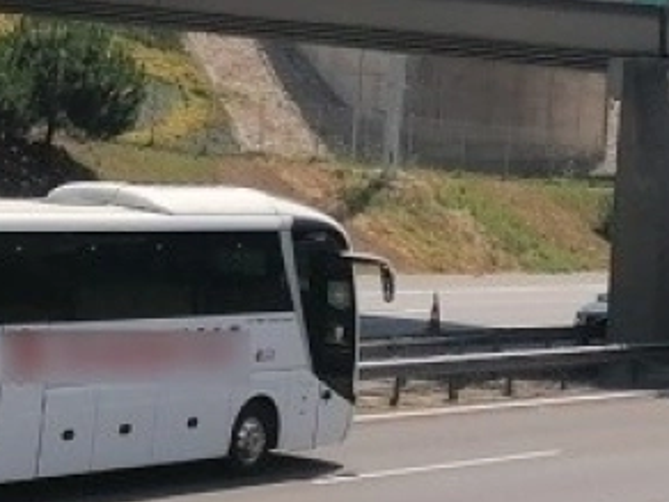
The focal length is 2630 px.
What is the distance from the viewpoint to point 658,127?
39456mm

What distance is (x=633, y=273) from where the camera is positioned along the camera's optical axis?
39428mm

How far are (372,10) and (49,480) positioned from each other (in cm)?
1780

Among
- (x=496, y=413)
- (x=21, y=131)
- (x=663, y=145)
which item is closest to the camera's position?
(x=496, y=413)

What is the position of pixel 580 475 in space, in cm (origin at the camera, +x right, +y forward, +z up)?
(242, 2623, -221)

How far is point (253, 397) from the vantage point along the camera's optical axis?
80.4ft

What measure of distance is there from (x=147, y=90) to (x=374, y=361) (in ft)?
103

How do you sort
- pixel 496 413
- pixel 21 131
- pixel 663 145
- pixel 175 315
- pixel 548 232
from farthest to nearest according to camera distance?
1. pixel 548 232
2. pixel 21 131
3. pixel 663 145
4. pixel 496 413
5. pixel 175 315

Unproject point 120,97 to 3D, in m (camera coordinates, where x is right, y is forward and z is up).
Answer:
(-4.69, 57.42, 3.36)

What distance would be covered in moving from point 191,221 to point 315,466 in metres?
3.37

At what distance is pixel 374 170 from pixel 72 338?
146 ft

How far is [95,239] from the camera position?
22.3m

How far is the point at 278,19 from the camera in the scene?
41.2 metres

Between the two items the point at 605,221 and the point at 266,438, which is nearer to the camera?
the point at 266,438

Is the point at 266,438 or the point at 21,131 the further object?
the point at 21,131

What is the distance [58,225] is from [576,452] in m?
8.15

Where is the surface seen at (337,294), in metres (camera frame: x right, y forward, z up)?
(0.03, 25.28, -0.42)

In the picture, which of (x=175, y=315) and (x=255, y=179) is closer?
(x=175, y=315)

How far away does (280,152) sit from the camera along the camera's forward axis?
7280 cm

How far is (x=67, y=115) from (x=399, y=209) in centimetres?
1017

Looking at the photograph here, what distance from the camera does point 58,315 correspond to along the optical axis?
21881mm

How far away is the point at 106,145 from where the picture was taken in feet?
197

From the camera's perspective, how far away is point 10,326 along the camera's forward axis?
21426 mm
